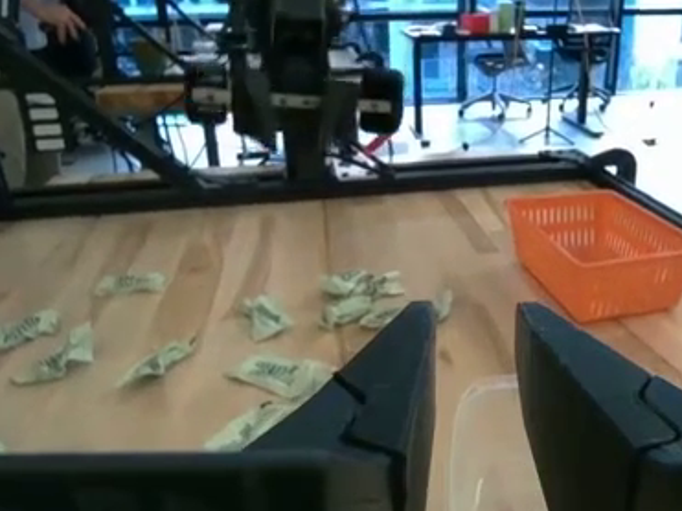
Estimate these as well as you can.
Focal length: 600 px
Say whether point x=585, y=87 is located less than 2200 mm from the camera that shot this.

No

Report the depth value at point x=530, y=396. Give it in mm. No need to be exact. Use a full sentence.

Point x=530, y=396 appears at a camera distance of 97 mm.

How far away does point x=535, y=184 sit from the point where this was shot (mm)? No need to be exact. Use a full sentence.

Point x=535, y=184 lies at roughly 761 mm from the camera.

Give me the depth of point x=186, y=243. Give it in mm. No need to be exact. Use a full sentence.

From the viewpoint of this photo, point x=186, y=243 is 648 mm away.

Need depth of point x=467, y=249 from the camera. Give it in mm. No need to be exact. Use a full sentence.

From the viewpoint of this photo, point x=467, y=249 is 578 mm away.

